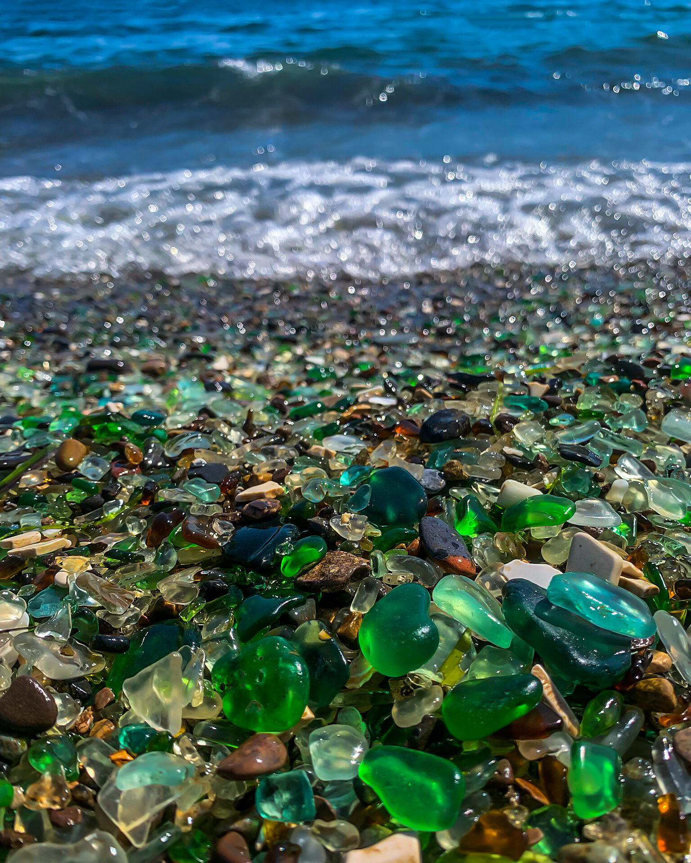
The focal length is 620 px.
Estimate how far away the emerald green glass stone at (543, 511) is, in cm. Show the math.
Endpoints: (501, 517), (575, 506)
Actual size: about 2.7 cm
Size in the image = sqrt((575 - 501)^2 + (517 - 506)^2) = 75 px
Depth = focal length * actual size / size in the image = 620 * 2.7 / 75 = 22.3 cm
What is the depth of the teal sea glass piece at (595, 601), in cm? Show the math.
Endpoints: (551, 579), (655, 631)
Actual size: about 3.3 cm
Size in the image = sqrt((655 - 551)^2 + (631 - 579)^2) = 116 px
Depth = focal length * actual size / size in the image = 620 * 3.3 / 116 = 17.6 cm
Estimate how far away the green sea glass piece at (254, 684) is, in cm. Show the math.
Endpoints: (211, 679), (309, 679)
Actual size: about 2.7 cm
Size in the image = 309 - 211 = 98 px
Depth = focal length * actual size / size in the image = 620 * 2.7 / 98 = 17.1 cm
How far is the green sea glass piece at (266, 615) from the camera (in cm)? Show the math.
Endpoints: (239, 639), (303, 594)
Actual size: about 2.5 cm
Size in the image = sqrt((303 - 239)^2 + (639 - 594)^2) = 78 px
Depth = focal length * actual size / size in the image = 620 * 2.5 / 78 = 19.9 cm
